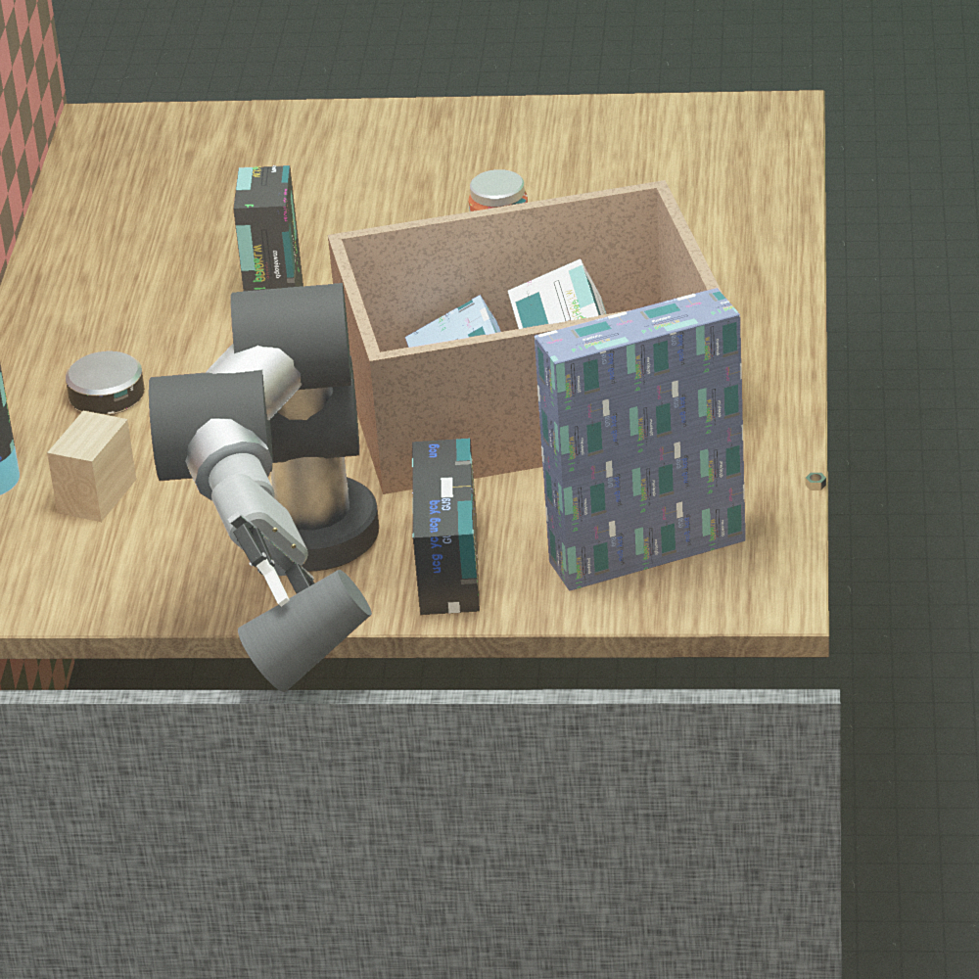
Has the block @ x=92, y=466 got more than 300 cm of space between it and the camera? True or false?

true

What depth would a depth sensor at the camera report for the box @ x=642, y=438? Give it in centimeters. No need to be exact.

342 cm

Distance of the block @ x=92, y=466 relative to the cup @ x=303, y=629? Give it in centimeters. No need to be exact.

53 cm

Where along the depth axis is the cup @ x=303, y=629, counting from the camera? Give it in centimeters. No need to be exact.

315 cm

